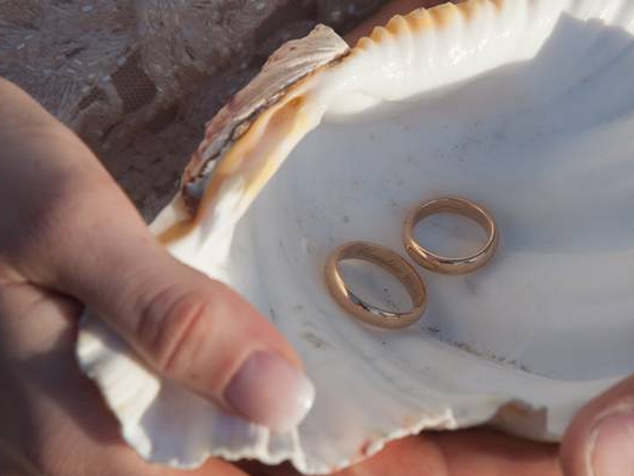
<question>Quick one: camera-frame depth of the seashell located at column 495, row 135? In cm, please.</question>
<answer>29</answer>
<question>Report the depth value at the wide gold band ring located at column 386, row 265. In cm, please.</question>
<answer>29</answer>
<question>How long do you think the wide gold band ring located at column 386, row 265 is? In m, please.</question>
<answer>0.02</answer>
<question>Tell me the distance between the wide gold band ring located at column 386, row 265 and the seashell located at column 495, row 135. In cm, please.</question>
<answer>3</answer>
